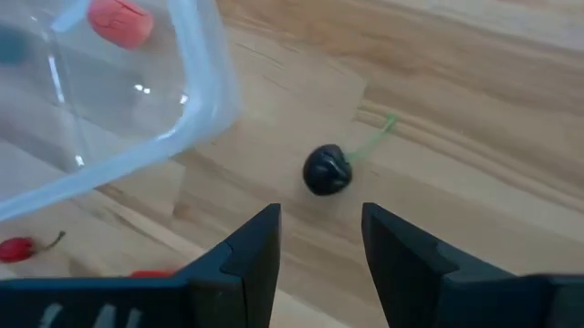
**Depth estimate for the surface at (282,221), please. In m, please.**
About 0.169 m.

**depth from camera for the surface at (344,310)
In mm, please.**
About 162 mm.

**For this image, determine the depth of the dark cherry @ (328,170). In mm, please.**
About 147 mm.

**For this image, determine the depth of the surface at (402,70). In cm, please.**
About 14.6 cm.

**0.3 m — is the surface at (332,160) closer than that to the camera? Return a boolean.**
True

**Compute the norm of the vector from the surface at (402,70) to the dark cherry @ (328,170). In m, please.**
About 0.062 m.

